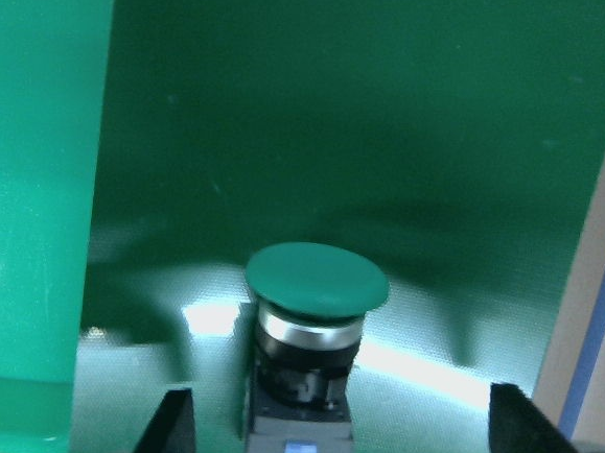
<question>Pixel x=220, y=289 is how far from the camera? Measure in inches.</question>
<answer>6</answer>
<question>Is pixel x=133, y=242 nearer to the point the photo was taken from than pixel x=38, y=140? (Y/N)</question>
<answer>Y.</answer>
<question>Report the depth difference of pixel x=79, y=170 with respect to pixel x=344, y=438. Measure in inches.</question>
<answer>3</answer>
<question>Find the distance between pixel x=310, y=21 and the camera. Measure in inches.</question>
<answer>5</answer>
